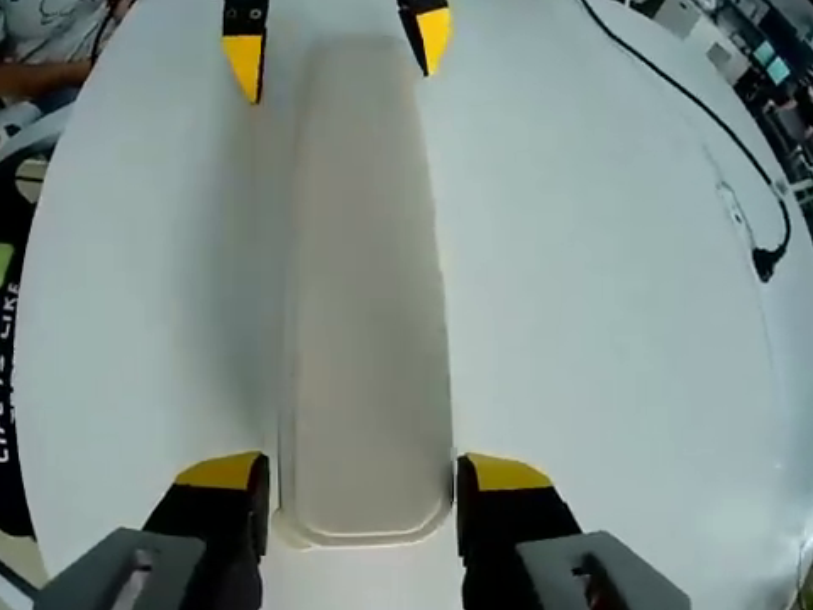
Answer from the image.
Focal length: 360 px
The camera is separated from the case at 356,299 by 11.4 centimetres.
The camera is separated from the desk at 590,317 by 15.3 centimetres.
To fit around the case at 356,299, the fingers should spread 5.1 centimetres.
